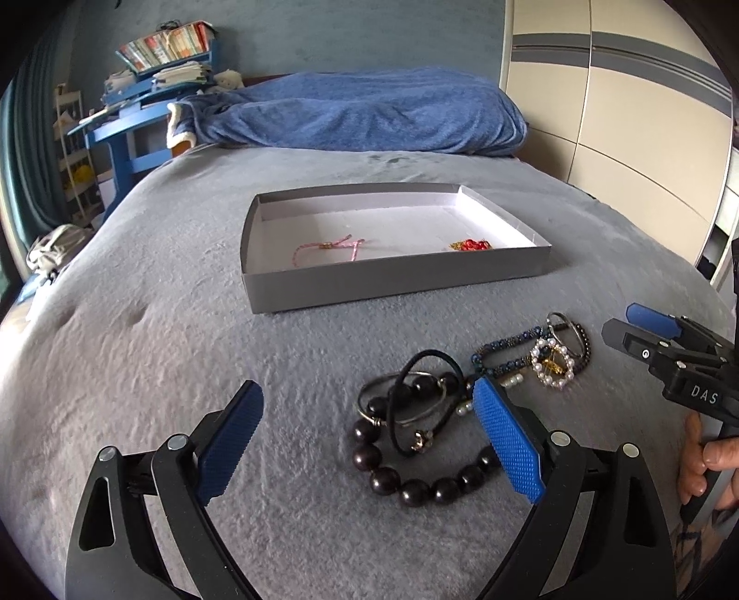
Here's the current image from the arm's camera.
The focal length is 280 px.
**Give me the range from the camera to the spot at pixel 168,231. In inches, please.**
12.0 inches.

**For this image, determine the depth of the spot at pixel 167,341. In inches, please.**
6.8 inches.

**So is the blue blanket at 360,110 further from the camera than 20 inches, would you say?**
Yes.

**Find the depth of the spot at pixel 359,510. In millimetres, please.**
104 millimetres.

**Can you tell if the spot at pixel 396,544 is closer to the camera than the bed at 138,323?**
Yes.

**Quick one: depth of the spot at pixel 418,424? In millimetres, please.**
142 millimetres.

